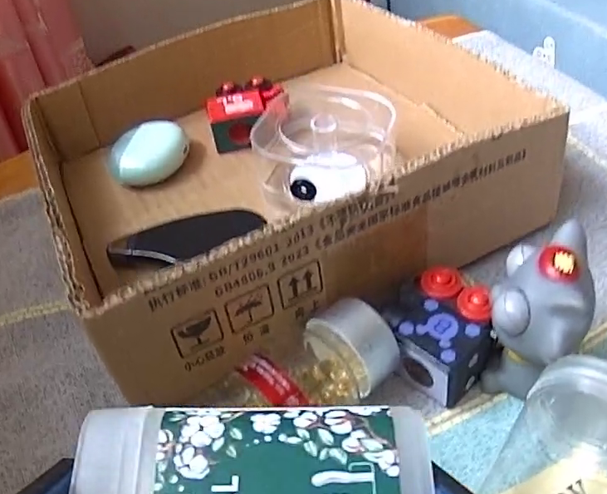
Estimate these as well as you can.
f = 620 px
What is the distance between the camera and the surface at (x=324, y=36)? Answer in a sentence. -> The surface at (x=324, y=36) is at a depth of 0.482 meters.
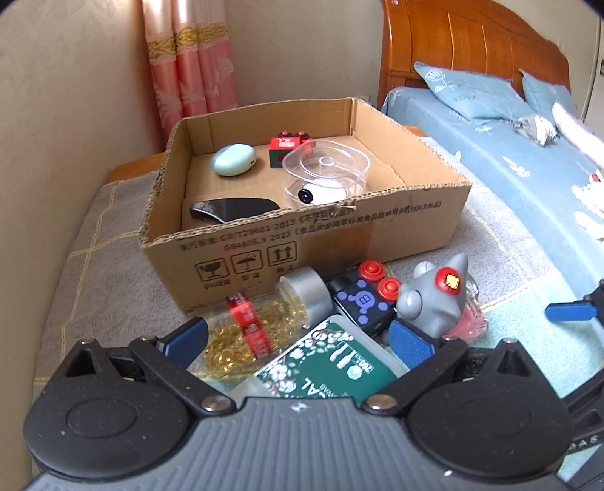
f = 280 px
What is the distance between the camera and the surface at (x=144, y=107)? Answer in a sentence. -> The surface at (x=144, y=107) is at a depth of 0.542 meters.
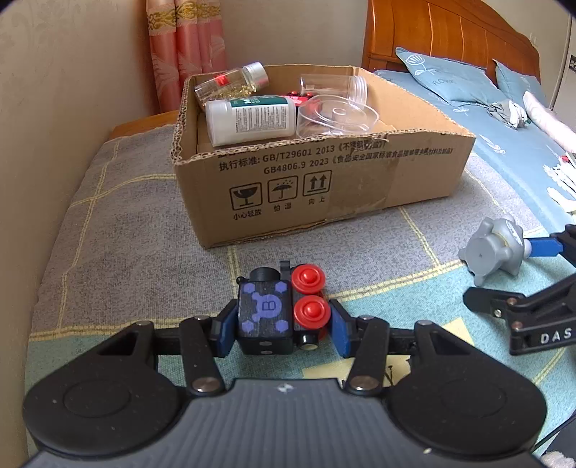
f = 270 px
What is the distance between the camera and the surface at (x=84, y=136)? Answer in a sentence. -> The surface at (x=84, y=136) is at a depth of 0.272 meters.
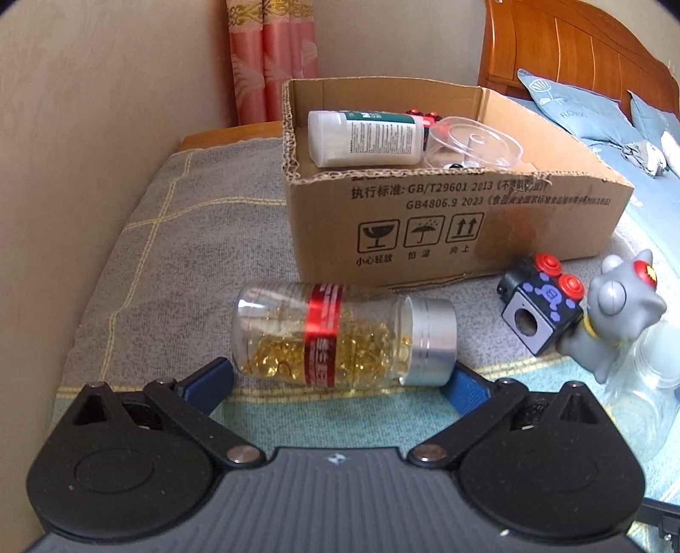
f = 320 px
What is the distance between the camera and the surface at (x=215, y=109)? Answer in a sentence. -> The surface at (x=215, y=109) is at a depth of 0.516 meters.
